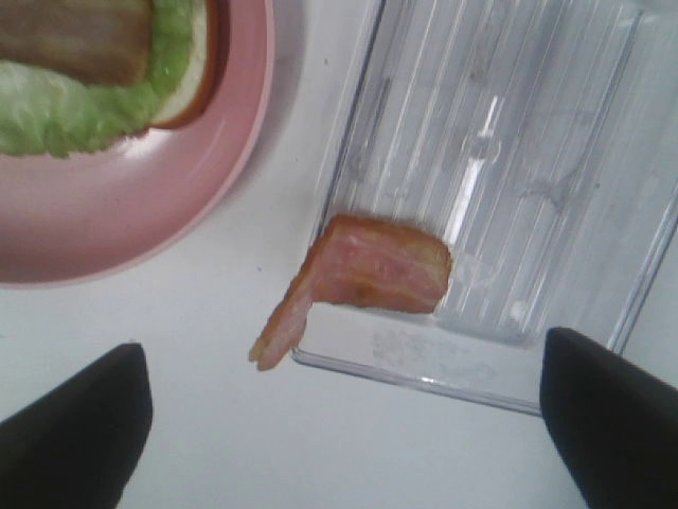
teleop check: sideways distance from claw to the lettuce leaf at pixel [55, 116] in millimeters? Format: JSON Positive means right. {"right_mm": -105}
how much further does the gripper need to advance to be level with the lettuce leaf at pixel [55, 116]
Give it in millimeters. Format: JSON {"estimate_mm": 106}
